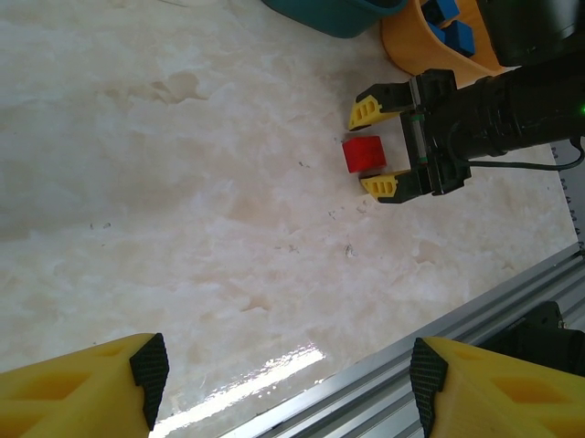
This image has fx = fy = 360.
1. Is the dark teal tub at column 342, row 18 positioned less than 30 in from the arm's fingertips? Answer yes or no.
Yes.
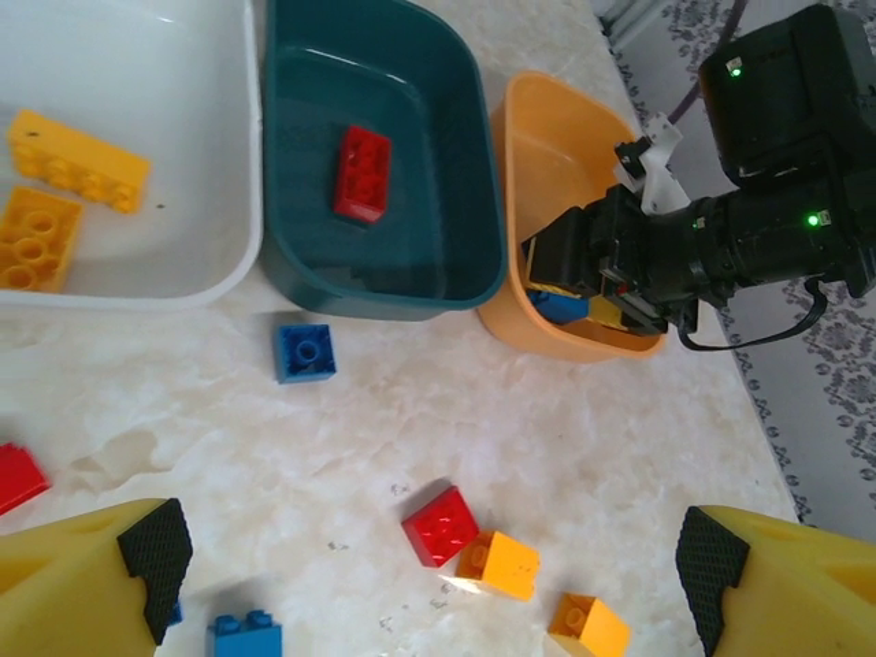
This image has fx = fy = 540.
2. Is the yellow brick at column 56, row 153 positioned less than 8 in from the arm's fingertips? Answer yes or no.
No.
